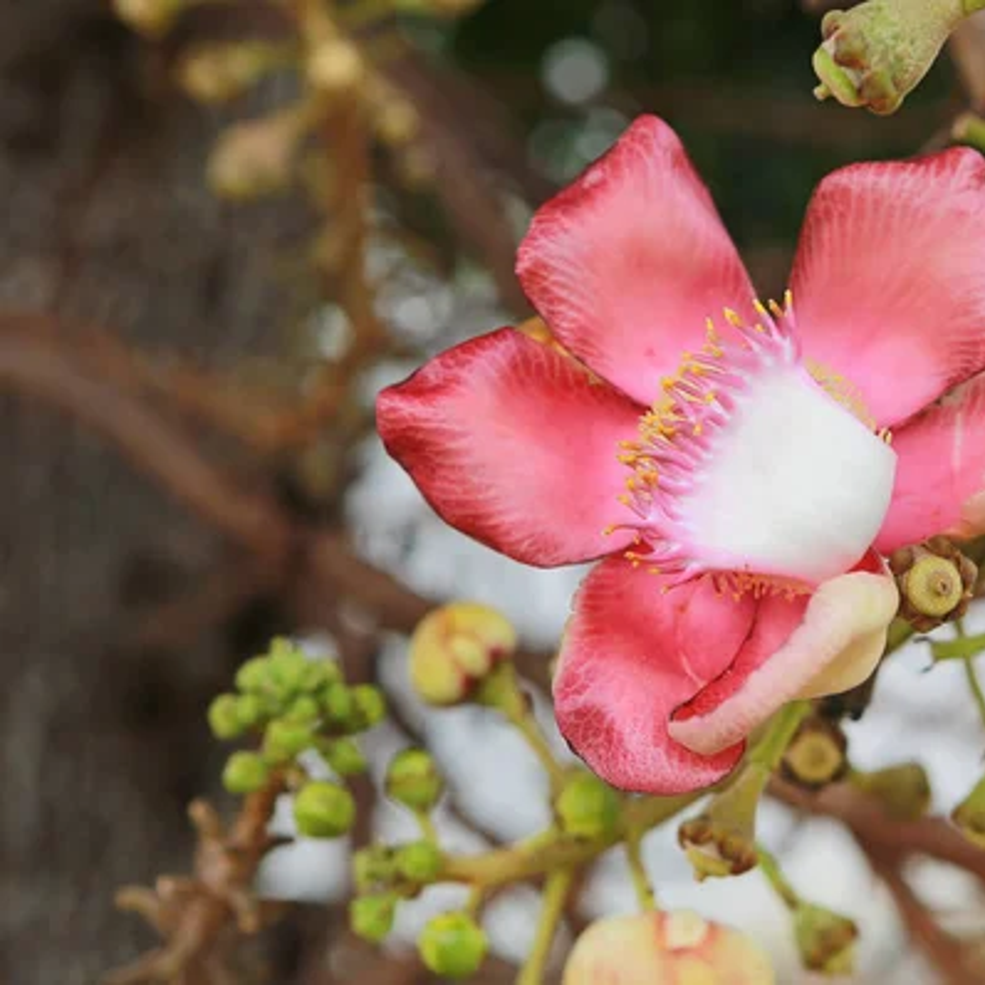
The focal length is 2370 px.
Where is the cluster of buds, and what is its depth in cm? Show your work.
Pixel: (293, 731)
Edge pixels: (263, 654), (340, 835)
Size in the image = sqrt((340 - 263)^2 + (835 - 654)^2) = 197 px
Actual size: about 3.1 cm
Depth = focal length * actual size / size in the image = 2370 * 3.1 / 197 = 37.3 cm
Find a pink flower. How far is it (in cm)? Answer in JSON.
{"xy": [733, 439], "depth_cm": 32.8}
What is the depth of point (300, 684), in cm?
37.0
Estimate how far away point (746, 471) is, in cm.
32.4
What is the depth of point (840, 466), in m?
0.31
